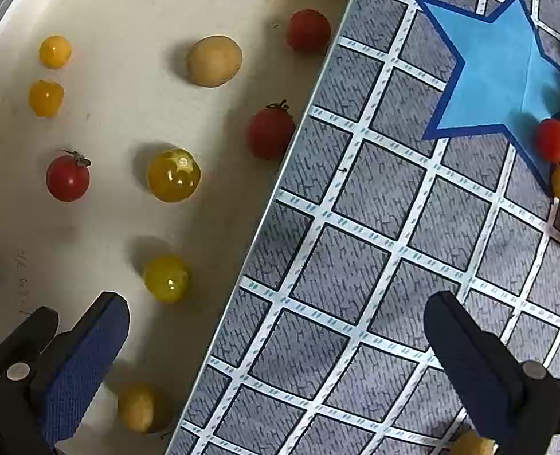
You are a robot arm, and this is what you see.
1. How far off is the spot at (x=176, y=390) from whoever took this picture?
approx. 15.9 cm
2. Can you tell how far the spot at (x=473, y=266) is from the camera?
approx. 15.4 cm
3. Need depth of the spot at (x=18, y=112) from the camera.
approx. 16.8 cm
